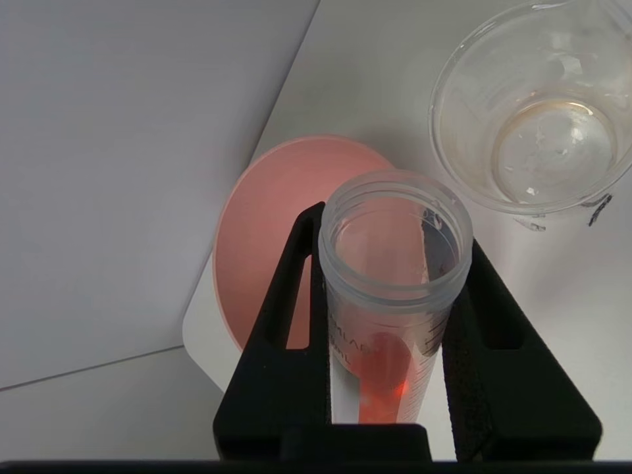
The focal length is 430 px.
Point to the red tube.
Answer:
(393, 290)

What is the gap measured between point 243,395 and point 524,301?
230mm

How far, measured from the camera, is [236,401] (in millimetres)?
70

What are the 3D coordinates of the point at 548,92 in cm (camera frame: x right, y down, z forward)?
(13.7, -8.5, 24.1)

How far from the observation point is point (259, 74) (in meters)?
0.327

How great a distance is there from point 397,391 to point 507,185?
0.187 meters

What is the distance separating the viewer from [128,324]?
36.3cm

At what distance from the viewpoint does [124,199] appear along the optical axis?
30.0 centimetres

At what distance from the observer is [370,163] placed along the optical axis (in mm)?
235

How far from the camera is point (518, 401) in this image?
66 mm

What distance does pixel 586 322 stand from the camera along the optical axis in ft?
0.769

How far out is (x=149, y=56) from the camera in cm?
26.0

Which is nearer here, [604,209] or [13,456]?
[604,209]

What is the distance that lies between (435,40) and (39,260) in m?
0.296

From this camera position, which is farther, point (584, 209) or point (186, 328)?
point (186, 328)

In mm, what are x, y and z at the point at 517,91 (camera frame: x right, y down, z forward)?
(122, -88, 248)

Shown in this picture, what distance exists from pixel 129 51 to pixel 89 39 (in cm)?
2.2

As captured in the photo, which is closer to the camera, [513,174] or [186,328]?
[513,174]
